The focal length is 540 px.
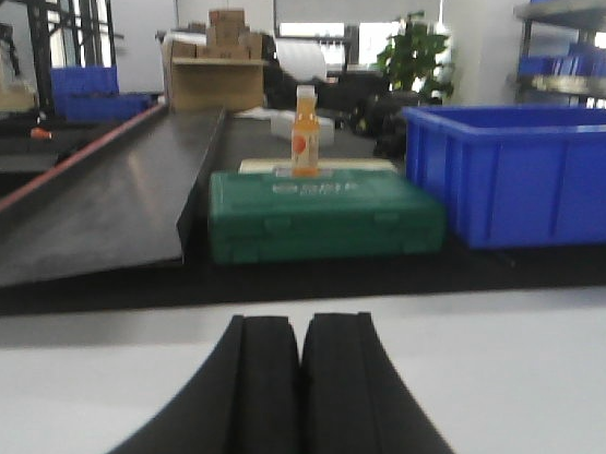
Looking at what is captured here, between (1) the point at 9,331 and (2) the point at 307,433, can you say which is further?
(1) the point at 9,331

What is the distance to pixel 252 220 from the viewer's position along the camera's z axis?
74.1cm

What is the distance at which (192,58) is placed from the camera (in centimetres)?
249.9

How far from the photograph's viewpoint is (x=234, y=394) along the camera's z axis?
0.09m

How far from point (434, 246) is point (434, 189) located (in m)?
0.17

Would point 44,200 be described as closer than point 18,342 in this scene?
No

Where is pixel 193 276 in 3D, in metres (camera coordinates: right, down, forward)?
(-0.150, 0.068, 0.742)

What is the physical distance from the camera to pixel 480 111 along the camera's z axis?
3.534ft

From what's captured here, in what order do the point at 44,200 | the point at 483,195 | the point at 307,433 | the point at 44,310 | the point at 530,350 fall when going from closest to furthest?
the point at 307,433 → the point at 530,350 → the point at 44,310 → the point at 483,195 → the point at 44,200

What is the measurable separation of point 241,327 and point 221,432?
0.04 metres

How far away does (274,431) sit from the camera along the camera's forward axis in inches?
3.24

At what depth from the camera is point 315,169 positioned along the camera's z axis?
1.23 meters

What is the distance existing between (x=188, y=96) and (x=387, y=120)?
1.27 metres

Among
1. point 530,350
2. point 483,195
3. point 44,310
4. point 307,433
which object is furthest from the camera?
point 483,195

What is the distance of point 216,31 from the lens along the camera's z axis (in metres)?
2.65

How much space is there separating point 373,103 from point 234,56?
3.148 ft

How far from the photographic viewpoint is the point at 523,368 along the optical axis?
23.05 inches

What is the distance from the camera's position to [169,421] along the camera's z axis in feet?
0.27

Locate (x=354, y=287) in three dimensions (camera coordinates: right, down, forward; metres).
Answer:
(0.072, 0.085, 0.755)

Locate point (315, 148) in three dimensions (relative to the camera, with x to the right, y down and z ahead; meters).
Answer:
(0.028, -0.178, 1.219)

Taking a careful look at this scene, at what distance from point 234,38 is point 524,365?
2436mm

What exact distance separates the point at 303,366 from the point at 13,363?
59.7 cm

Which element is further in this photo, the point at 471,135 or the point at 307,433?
the point at 471,135
